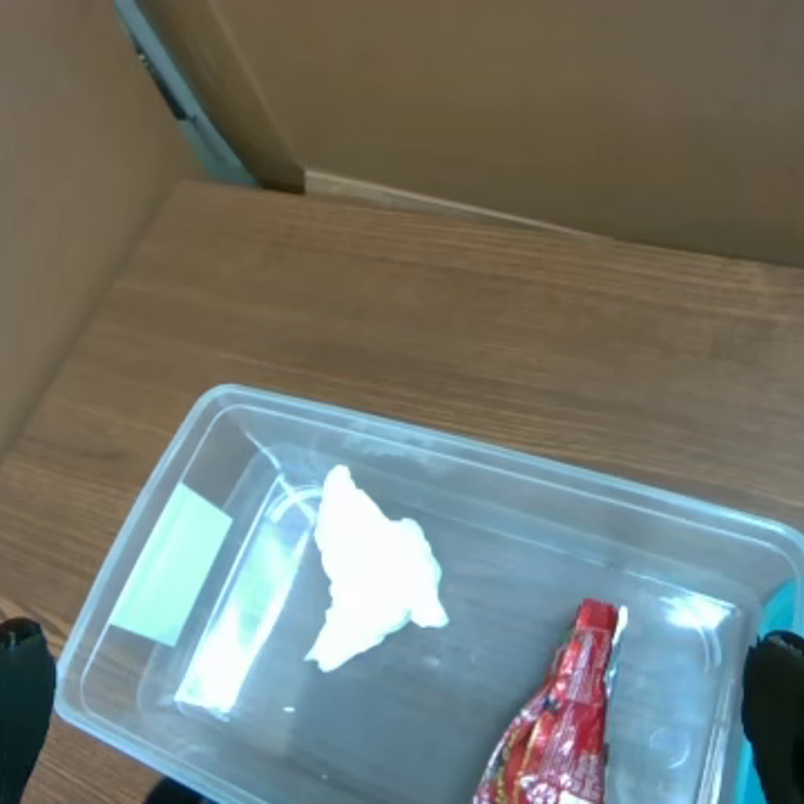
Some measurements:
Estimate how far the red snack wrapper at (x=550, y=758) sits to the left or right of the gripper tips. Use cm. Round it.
7cm right
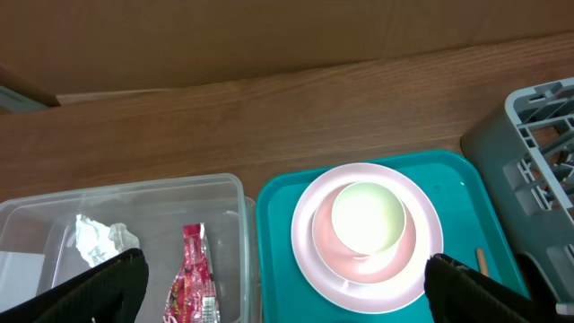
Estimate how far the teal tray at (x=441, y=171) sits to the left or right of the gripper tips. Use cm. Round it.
21cm right
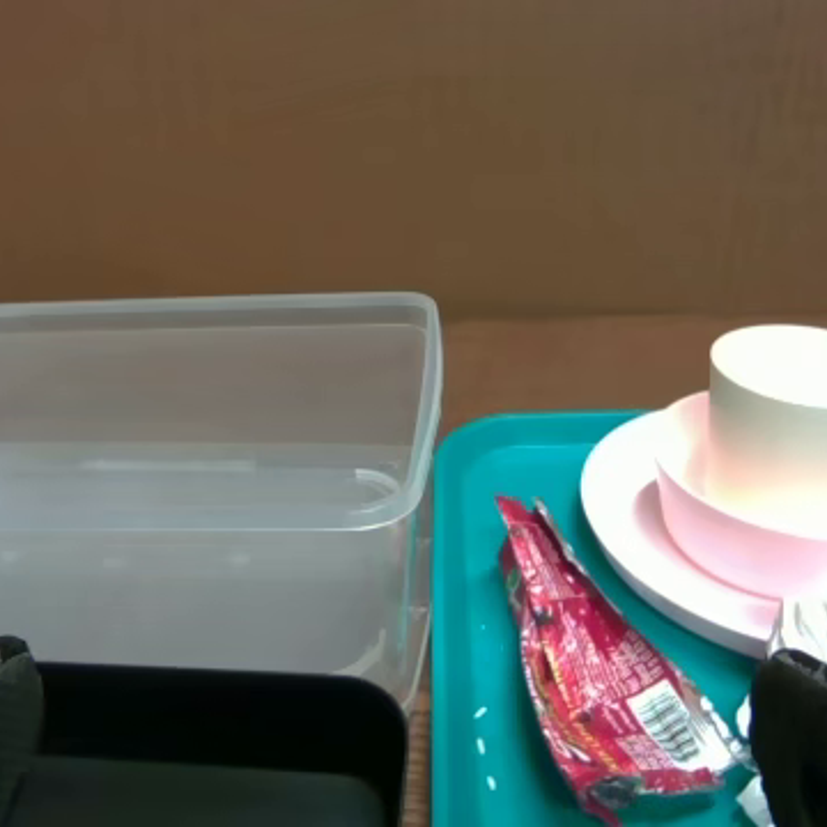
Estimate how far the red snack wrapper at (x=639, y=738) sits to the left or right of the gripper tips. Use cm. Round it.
8cm right
